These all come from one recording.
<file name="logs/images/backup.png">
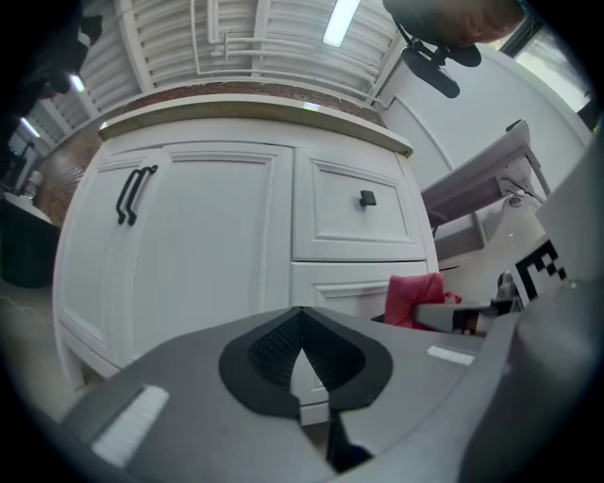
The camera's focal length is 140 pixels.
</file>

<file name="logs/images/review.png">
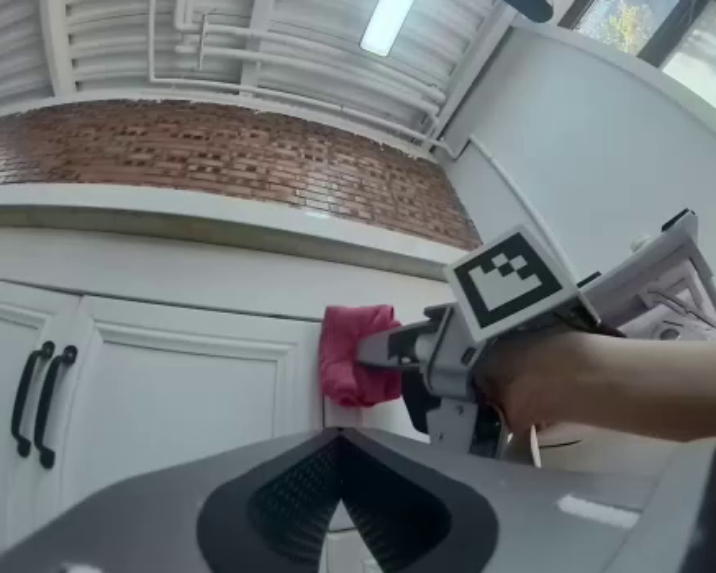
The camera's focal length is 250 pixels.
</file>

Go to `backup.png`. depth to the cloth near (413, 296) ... 14 centimetres.
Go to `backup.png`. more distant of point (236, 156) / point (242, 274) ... Point (236, 156).
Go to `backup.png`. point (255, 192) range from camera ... 21 centimetres.
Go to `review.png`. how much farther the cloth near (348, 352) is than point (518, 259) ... 10 centimetres.
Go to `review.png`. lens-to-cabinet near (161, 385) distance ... 18 centimetres.
